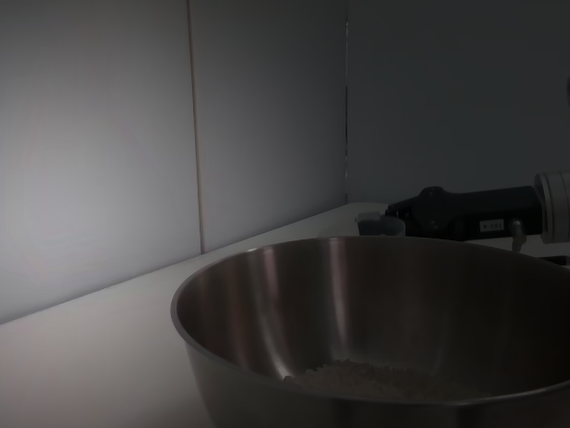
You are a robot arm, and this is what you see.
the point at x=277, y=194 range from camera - 828 millimeters.
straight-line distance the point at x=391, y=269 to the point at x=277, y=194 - 449 millimeters.
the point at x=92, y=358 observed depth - 428 millimeters.
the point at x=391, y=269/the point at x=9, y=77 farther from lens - The point at x=9, y=77.
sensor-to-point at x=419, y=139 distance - 924 millimeters.
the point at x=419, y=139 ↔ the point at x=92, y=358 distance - 658 millimeters.
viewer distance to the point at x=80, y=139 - 542 millimeters.
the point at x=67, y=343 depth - 455 millimeters.
